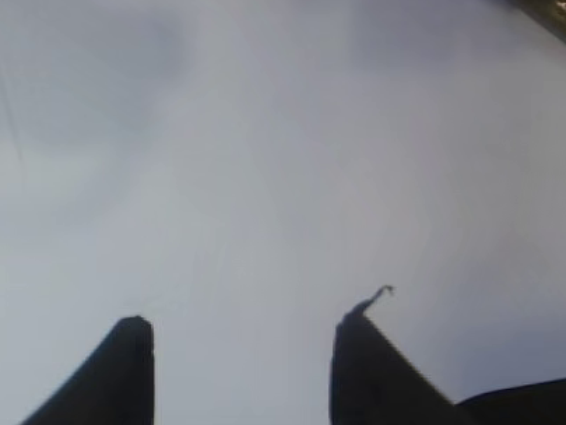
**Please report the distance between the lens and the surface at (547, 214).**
approximately 0.273 m

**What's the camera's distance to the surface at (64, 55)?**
approximately 0.229 m

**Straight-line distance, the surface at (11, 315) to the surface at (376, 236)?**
approximately 0.139 m

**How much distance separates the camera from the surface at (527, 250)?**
approximately 0.275 m

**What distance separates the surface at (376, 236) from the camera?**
approximately 0.264 m

